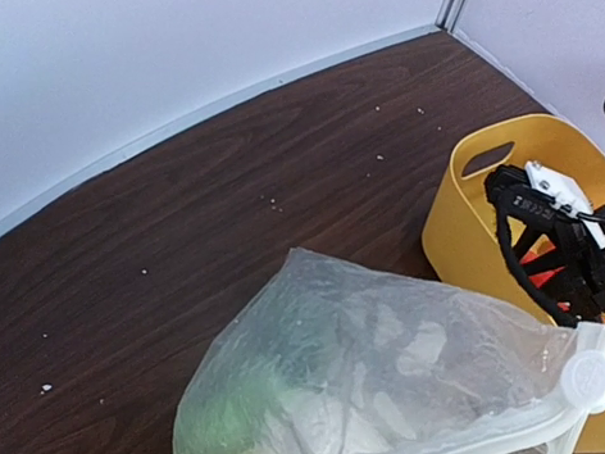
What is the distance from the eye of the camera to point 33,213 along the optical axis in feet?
1.312

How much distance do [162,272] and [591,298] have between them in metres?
0.356

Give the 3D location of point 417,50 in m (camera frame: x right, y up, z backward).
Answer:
(0.173, 0.276, -0.616)

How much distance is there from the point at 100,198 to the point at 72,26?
6.93 inches

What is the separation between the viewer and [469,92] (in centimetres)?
57.2

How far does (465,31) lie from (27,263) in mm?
751

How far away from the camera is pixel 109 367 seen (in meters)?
0.326

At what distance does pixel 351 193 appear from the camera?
1.468 feet

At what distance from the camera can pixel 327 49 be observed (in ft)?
1.915

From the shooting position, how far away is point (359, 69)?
568 mm

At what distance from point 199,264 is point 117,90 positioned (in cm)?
20.6

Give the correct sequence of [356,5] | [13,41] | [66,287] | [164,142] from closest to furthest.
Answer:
1. [13,41]
2. [66,287]
3. [164,142]
4. [356,5]

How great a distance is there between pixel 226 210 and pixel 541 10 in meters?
0.572

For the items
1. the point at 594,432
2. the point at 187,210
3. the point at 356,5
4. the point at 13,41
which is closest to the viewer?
the point at 594,432

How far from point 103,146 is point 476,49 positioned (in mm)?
609

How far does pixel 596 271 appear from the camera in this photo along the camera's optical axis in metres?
0.248

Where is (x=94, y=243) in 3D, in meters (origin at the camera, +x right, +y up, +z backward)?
(-0.203, -0.012, -0.388)

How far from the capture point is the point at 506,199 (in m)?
0.262

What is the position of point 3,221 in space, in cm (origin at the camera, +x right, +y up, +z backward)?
(-32.4, 1.4, -39.2)

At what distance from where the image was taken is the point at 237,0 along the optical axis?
43.0 cm

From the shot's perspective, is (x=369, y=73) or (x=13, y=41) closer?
(x=13, y=41)

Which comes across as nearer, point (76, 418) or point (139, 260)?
point (76, 418)

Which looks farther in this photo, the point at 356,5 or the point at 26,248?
the point at 356,5
